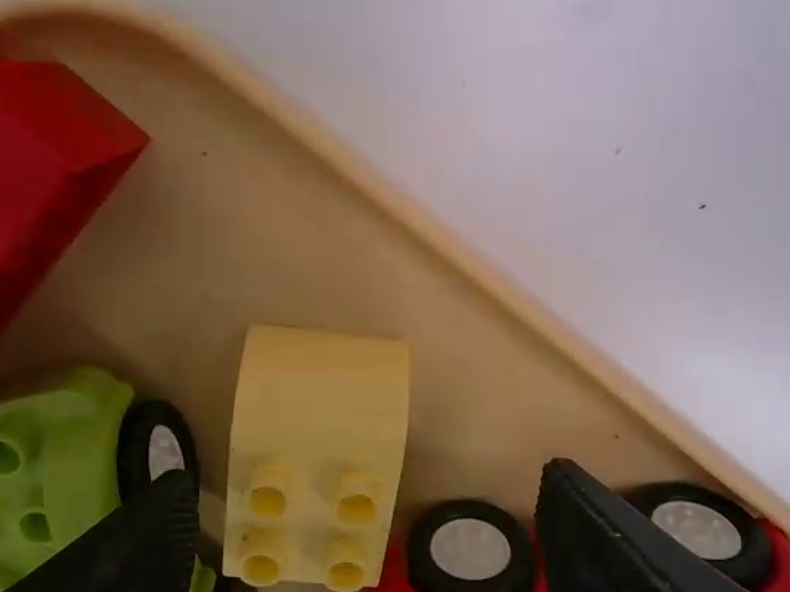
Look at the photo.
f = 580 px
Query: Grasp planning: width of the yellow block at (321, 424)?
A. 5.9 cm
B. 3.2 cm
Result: B
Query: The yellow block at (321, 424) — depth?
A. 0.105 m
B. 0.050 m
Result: A
